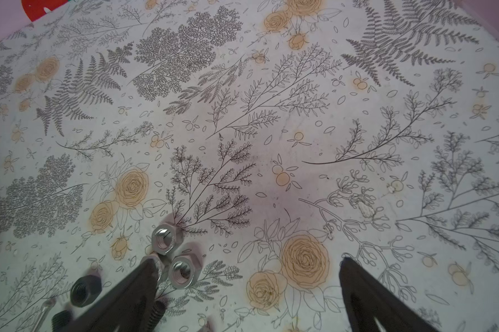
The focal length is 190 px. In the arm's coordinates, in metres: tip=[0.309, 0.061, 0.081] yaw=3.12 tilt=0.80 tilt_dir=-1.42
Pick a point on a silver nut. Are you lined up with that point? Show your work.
Silver nut: pixel (185, 267)
Spot straight below the gripper: (264, 254)
Error right in the picture ≈ -0.070 m
Error up in the picture ≈ -0.012 m
Picture right, in the arm's axes = (cos(yaw), sin(yaw)) = (cos(3.12), sin(3.12)) = (-1.000, 0.022)
Picture up, in the arm's axes = (-sin(yaw), cos(yaw)) = (-0.022, -1.000)
Move = error right · picture right + error up · picture up = -0.070 · (-1.000, 0.022) + (-0.012) · (-0.022, -1.000) = (0.070, 0.010) m
Target = tip + move = (0.309, 0.061) + (0.070, 0.010) = (0.379, 0.071) m
Length of the move = √(0.070² + 0.010²) = 0.071 m
Lined up (within 0.02 m)? 0.071 ≥ 0.02, so no
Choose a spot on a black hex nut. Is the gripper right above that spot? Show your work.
Black hex nut: pixel (87, 287)
Spot straight below the gripper: (264, 254)
Error right in the picture ≈ -0.162 m
Error up in the picture ≈ -0.030 m
Picture right, in the arm's axes = (cos(yaw), sin(yaw)) = (cos(3.12), sin(3.12)) = (-1.000, 0.022)
Picture up, in the arm's axes = (-sin(yaw), cos(yaw)) = (-0.022, -1.000)
Move = error right · picture right + error up · picture up = -0.162 · (-1.000, 0.022) + (-0.030) · (-0.022, -1.000) = (0.163, 0.026) m
Target = tip + move = (0.309, 0.061) + (0.163, 0.026) = (0.472, 0.087) m
Length of the move = √(0.163² + 0.026²) = 0.165 m
Lined up (within 0.02 m)? 0.165 ≥ 0.02, so no
